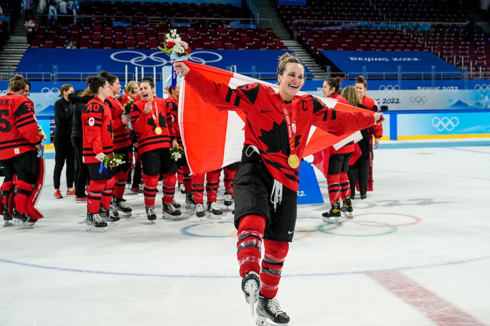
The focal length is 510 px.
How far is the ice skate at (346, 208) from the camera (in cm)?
576.6
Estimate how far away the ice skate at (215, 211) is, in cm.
587.9
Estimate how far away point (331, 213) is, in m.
5.51
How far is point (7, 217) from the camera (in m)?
5.57
